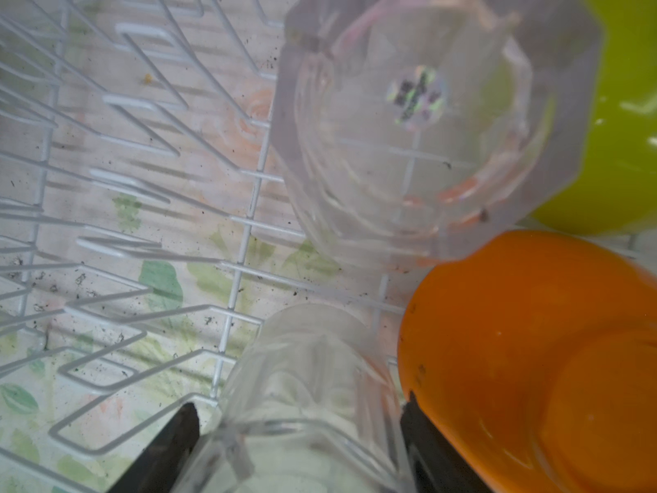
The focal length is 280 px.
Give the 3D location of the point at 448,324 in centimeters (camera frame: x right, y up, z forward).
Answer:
(5.0, -3.2, 12.2)

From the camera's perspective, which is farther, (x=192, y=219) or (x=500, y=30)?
(x=192, y=219)

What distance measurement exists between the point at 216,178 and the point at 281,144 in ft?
0.444

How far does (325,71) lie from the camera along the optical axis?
6.4cm

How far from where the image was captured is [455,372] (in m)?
0.113

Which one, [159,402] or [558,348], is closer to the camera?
[558,348]

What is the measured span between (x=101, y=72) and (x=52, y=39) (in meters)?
0.047

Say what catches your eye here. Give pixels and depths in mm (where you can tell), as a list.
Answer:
- orange bowl (554, 362): 96 mm
- clear tumbler (310, 353)
- lime-green bowl (648, 127)

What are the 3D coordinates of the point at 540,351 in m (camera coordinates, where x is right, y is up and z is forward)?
(0.070, -0.033, 0.098)

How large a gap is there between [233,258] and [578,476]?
178 mm

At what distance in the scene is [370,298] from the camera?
0.576 ft

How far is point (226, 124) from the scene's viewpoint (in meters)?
0.182

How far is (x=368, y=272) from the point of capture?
17.5 cm

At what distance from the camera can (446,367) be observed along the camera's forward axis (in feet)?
0.382

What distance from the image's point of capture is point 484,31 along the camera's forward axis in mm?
63

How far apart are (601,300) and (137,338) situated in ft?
0.803

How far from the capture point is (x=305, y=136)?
0.064m

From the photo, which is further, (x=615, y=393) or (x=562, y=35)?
(x=615, y=393)
